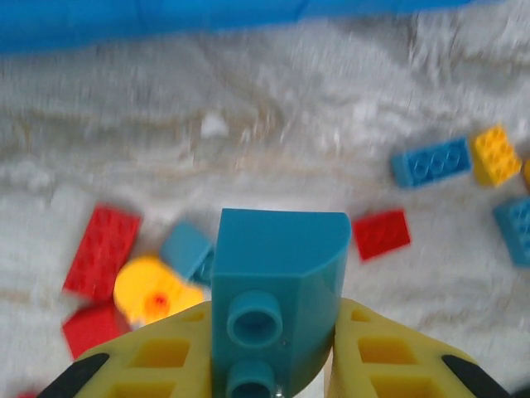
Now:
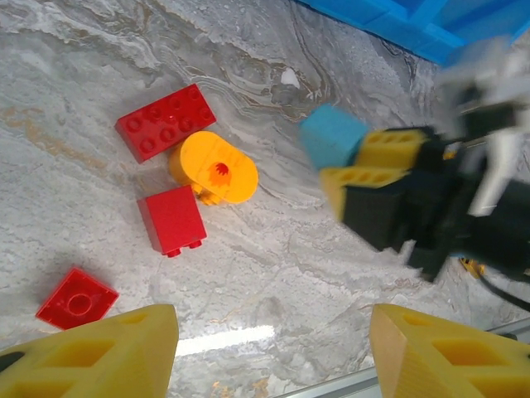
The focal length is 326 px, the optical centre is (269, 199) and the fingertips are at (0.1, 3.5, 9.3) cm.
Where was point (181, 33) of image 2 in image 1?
[68, 134]
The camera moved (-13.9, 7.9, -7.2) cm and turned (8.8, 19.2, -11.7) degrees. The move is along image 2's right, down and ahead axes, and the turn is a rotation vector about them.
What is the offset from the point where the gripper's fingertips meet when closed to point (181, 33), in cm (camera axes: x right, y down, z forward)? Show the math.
Match in image 1: (68, 134)
Lens distortion: small
With the camera's turn undone = (68, 134) rotated by (-8.8, -19.2, 11.7) degrees = (-98, 109)
Shift in x = -98 − 181 = -279 px
Pixels from centre = -98 − 269 = -367 px
Depth = (focal length × move right − pixels from centre × move ahead) / shift = (326 × (-13.9) − (-367) × (-7.2)) / (-279) = (-4531.4 − 2642.4) / (-279) = -7173.8 / (-279) = 25.7 cm
Right of the camera = (x − centre x) × depth / focal length = (181 − 269) × 25.7 / 326 = -6.9 cm
Down from the camera = (y − centre y) × depth / focal length = (33 − 199) × 25.7 / 326 = -13.1 cm
From the fingertips = (right, down, depth) − fingertips = (-6.9, -13.1, 25.7) − (0.1, 3.5, 9.3) = (-7.0, -16.6, 16.4) cm
Between the fingers? no
